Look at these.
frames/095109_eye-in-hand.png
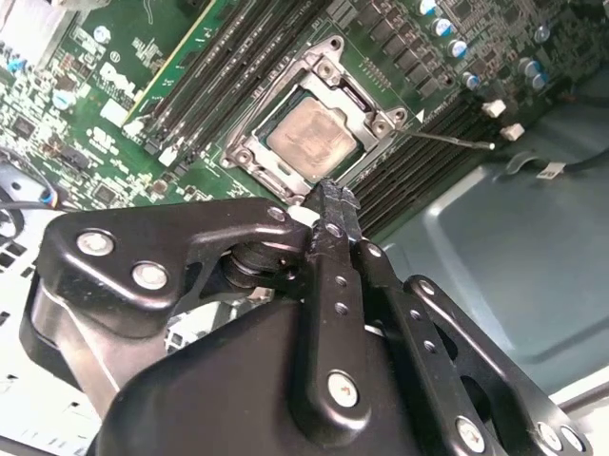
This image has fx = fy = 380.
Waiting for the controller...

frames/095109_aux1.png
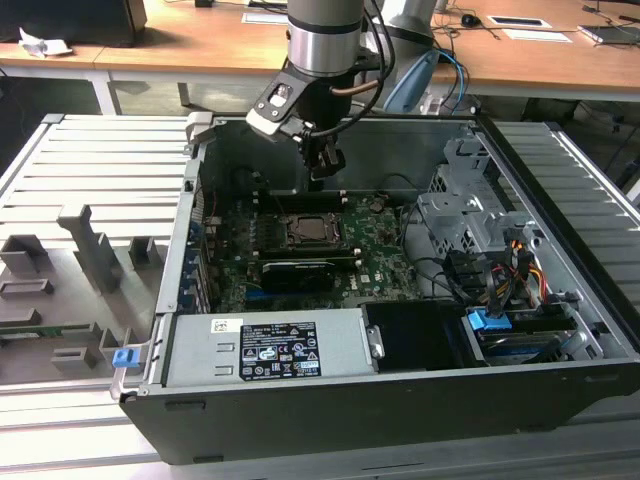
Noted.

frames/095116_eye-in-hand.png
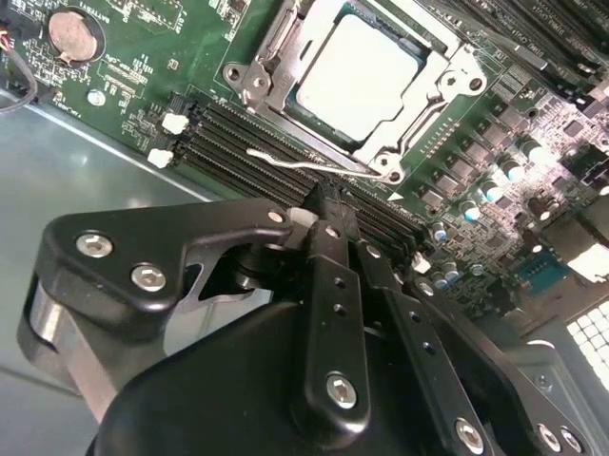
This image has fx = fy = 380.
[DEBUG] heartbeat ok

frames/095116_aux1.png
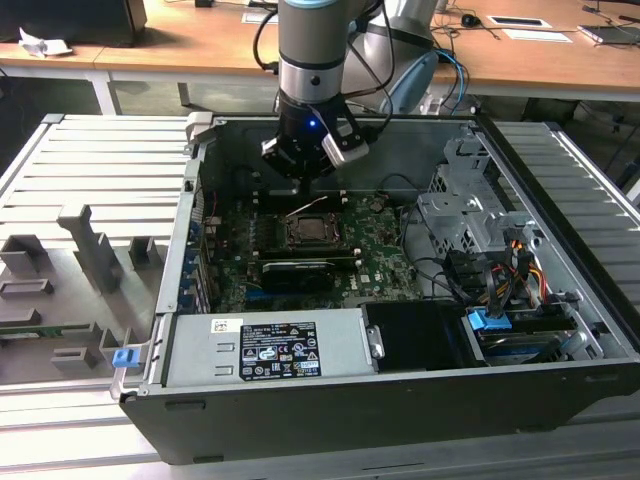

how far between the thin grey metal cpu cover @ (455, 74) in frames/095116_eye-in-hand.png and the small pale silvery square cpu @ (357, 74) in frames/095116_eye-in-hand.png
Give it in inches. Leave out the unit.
1.7
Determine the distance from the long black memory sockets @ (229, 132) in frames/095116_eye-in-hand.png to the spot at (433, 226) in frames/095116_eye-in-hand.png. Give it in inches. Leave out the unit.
4.8
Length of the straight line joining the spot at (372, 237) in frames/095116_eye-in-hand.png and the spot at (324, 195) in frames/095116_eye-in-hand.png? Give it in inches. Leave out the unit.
3.1
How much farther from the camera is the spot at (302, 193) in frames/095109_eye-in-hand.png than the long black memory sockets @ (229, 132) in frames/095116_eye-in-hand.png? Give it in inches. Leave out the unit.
2.3
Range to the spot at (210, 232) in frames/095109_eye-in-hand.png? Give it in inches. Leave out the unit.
3.6
